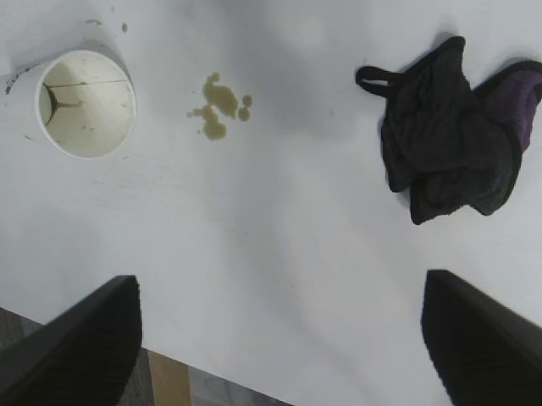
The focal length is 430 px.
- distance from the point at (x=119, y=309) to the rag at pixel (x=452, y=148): 201 millimetres
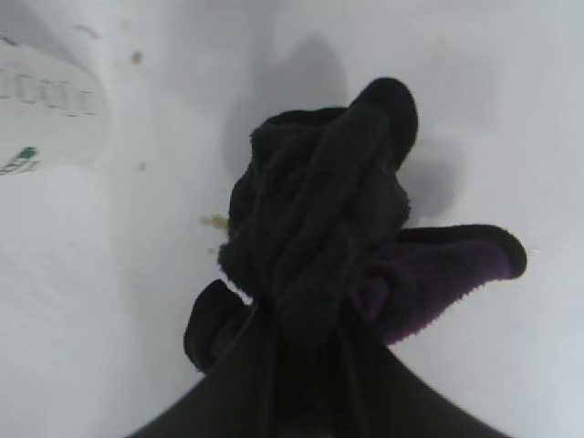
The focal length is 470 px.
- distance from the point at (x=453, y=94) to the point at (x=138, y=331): 201 millimetres
